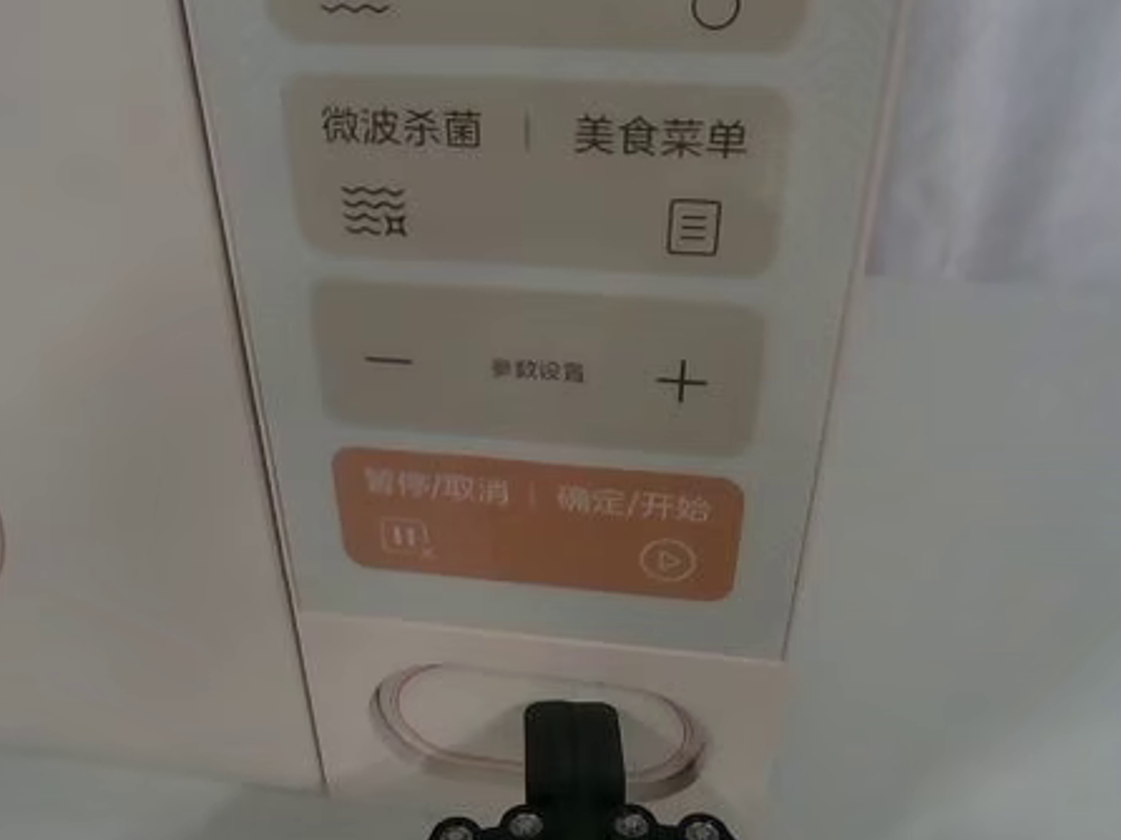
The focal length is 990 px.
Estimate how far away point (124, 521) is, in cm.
15.8
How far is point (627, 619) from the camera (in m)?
0.150
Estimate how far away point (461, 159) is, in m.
0.115
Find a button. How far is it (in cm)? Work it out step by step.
Location: (637, 373)
Edge pixels: (317, 349), (758, 383)
Apparent size = √((758 − 317)² + (383 − 349)²) = 442 px
True size ≈ 5.8 cm
Distance from the camera = focal length × true size / apparent size = 990 × 5.8 / 442 = 13.0 cm
